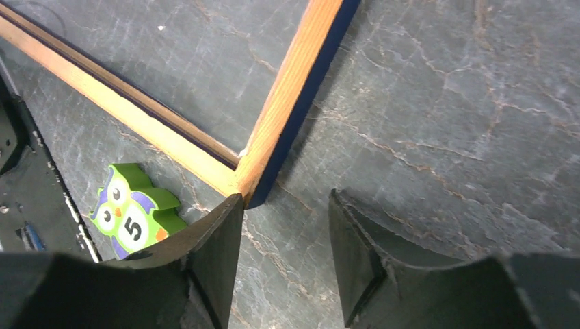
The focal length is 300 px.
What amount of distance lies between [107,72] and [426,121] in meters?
0.222

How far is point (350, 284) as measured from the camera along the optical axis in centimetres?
9.5

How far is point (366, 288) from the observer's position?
3.01 inches

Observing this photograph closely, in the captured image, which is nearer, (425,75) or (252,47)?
(425,75)

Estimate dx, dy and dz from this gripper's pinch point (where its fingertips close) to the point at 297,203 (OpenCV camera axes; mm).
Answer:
(7, 4, 13)

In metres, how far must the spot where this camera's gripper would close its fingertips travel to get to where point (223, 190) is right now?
0.035

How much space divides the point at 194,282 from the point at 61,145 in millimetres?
256

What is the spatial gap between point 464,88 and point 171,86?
0.171 m

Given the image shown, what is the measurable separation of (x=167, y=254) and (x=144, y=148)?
0.159 m

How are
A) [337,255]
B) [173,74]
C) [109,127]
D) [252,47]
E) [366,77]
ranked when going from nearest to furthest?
[337,255] → [366,77] → [252,47] → [173,74] → [109,127]

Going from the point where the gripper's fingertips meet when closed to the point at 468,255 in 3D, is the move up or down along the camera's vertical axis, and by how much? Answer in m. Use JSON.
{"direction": "down", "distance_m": 0.023}

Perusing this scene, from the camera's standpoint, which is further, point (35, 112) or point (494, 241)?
point (35, 112)

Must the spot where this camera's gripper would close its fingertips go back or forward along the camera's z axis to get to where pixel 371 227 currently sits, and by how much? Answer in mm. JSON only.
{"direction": "back", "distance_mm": 53}

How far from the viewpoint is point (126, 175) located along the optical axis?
19.8cm

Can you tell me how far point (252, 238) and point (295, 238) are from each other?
0.091ft

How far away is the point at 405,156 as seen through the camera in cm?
13.9

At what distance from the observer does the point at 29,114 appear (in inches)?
10.68

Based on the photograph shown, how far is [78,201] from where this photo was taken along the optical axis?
0.246 metres

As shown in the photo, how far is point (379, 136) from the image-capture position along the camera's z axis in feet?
0.470

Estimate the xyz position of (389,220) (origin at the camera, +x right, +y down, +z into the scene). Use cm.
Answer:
(4.9, 2.6, 14.3)

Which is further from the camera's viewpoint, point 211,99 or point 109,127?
point 109,127

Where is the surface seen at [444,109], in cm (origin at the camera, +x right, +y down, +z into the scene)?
(7.0, -2.5, 13.1)

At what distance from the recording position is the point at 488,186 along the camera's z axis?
12.5cm

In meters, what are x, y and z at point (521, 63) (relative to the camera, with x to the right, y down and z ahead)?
(0.095, -0.041, 0.119)

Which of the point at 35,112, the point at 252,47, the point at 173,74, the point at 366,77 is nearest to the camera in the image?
the point at 366,77

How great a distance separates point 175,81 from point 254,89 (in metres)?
0.062

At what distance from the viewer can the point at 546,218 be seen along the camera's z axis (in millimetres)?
117
